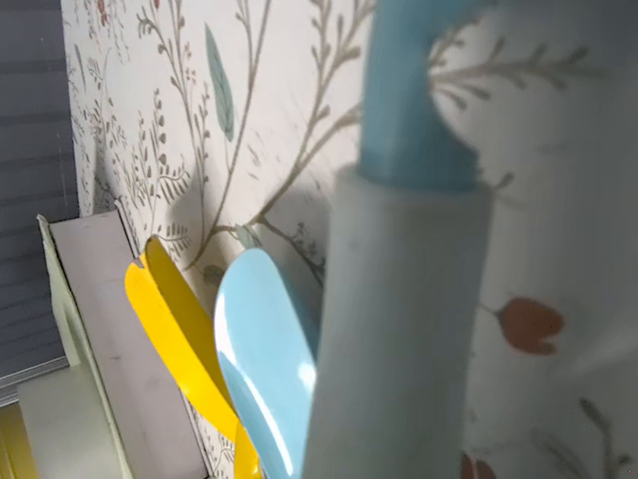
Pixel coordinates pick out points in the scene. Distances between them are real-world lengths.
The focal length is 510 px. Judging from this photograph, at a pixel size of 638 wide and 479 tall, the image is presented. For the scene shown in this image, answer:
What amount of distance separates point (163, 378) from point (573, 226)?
0.937 ft

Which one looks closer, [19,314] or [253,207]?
[253,207]

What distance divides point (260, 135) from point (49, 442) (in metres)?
0.293

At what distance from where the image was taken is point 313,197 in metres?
0.125

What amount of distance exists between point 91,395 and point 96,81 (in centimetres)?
19.3

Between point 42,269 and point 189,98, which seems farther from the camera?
point 42,269

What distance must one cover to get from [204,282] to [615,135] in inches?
7.24

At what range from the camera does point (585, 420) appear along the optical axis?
7.0cm

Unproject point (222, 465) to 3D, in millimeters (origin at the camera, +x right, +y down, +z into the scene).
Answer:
(-51, 113, 271)

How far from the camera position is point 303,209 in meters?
0.130

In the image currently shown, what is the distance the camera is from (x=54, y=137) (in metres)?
0.516

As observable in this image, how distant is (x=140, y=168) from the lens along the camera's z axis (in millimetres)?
266

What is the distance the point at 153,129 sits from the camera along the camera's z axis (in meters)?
0.229

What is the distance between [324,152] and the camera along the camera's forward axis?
0.381ft

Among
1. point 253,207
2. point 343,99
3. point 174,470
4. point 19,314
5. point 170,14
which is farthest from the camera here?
point 19,314

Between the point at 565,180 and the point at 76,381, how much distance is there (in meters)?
0.376

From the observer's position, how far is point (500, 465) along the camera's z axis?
8.8 centimetres

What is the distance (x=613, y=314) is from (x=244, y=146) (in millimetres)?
112

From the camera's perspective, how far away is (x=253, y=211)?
0.517ft

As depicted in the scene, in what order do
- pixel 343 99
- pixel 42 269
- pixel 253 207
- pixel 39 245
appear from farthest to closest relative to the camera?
pixel 42 269 > pixel 39 245 > pixel 253 207 > pixel 343 99

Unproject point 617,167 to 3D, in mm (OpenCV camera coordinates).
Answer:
(36, -8, 60)

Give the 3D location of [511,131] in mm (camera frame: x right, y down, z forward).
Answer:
(28, -14, 72)

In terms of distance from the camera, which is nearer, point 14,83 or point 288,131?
point 288,131
